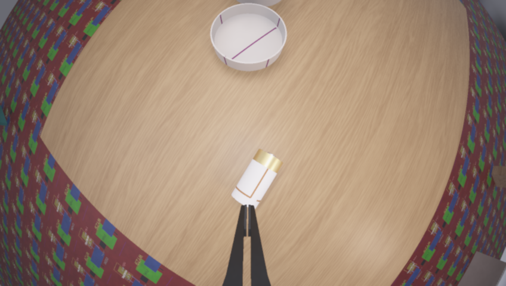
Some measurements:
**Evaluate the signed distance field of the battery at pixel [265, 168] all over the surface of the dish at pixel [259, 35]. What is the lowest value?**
8 cm

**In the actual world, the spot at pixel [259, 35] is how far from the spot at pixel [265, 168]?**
14 cm

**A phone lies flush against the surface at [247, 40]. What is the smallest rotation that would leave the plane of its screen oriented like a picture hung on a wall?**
90 degrees

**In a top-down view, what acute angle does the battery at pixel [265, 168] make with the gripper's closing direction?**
60 degrees

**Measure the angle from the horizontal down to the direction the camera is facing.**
87 degrees

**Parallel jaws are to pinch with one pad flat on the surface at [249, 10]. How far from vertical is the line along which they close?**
87 degrees

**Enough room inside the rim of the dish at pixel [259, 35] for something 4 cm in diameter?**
yes

